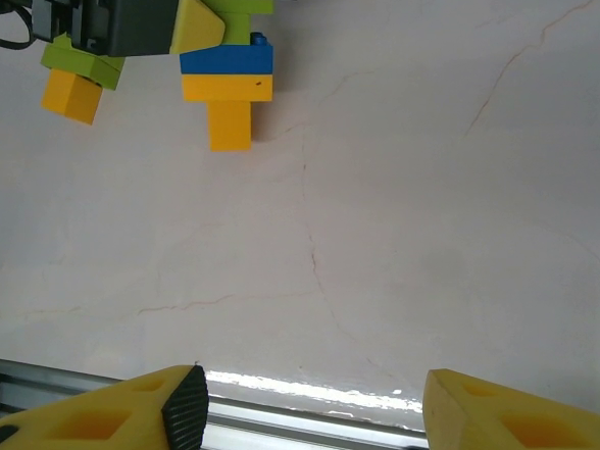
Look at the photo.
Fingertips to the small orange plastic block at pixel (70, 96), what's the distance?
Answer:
38.9 centimetres.
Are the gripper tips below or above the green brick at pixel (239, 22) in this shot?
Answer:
Below.
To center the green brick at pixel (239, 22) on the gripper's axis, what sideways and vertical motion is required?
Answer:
5.0 centimetres to the left / 8.3 centimetres up.
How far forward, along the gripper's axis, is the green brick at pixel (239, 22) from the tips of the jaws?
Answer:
23.4 centimetres.
